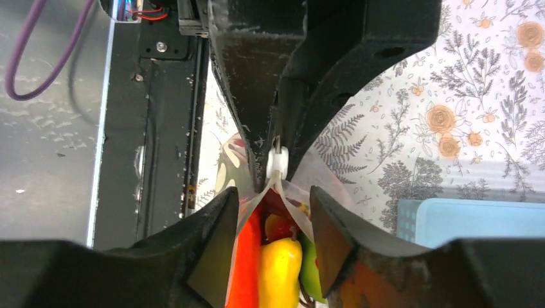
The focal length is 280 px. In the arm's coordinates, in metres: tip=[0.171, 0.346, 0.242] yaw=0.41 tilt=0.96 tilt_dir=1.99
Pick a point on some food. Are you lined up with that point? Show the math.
Food: at (283, 251)
Where the gripper would land if lowered vertically: (273, 190)
Error right in the image ~ 0.007 m
Error up in the image ~ -0.056 m
Image right, in the arm's axes = (cos(yaw), sin(yaw)) = (cos(0.41), sin(0.41)) = (0.917, 0.399)
Image up, in the arm's axes = (-sin(yaw), cos(yaw)) = (-0.399, 0.917)
Move = error right * image right + error up * image up = 0.007 * (0.917, 0.399) + (-0.056) * (-0.399, 0.917) = (0.029, -0.049) m
Target = tip + move = (0.171, 0.346) + (0.029, -0.049) = (0.200, 0.297) m
Length of the move = sqrt(0.029**2 + (-0.049)**2) = 0.057 m
Lined up (within 0.02 m)? 0.057 >= 0.02, so no
